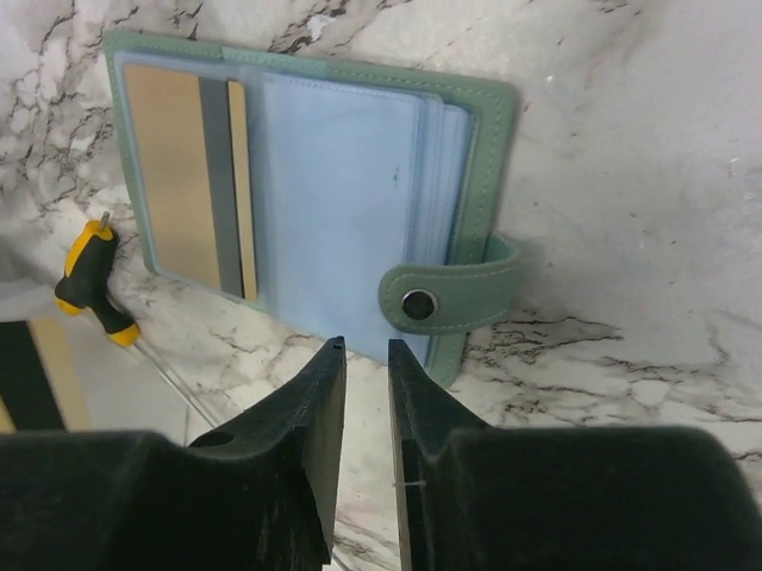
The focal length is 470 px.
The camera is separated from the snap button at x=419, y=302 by 13 centimetres.
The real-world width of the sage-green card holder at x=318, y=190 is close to 10 centimetres.
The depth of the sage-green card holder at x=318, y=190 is 15 centimetres.
